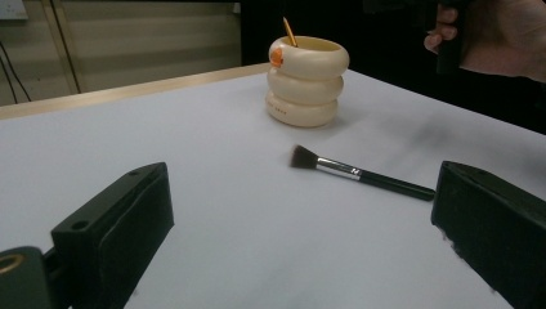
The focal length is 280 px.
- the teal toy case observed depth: not visible
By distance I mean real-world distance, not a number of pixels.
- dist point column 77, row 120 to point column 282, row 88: 25 centimetres
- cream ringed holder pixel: column 308, row 80
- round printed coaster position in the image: round printed coaster not visible
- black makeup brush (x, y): column 361, row 173
